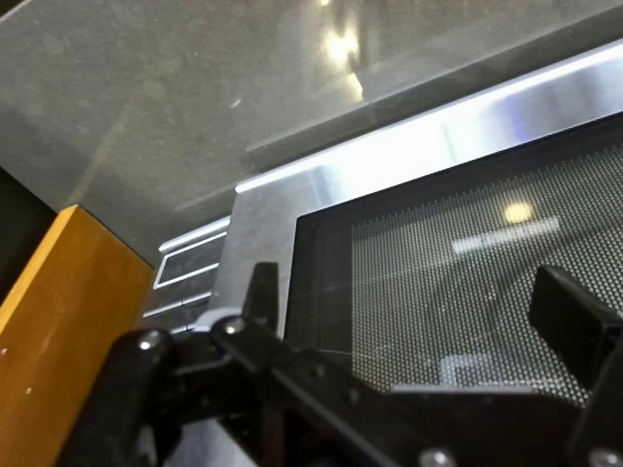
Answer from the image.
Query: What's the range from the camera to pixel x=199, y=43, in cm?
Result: Pixel x=199, y=43 has a depth from the camera of 27.2 centimeters.
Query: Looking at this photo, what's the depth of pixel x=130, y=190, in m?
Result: The depth of pixel x=130, y=190 is 0.358 meters.
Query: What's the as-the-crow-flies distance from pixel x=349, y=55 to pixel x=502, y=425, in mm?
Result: Between pixel x=349, y=55 and pixel x=502, y=425, the distance is 229 millimeters.
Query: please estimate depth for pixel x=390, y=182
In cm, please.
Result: The depth of pixel x=390, y=182 is 24.8 centimeters.
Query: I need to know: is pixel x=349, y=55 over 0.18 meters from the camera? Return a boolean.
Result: true
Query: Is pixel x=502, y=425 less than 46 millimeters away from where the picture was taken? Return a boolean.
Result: false
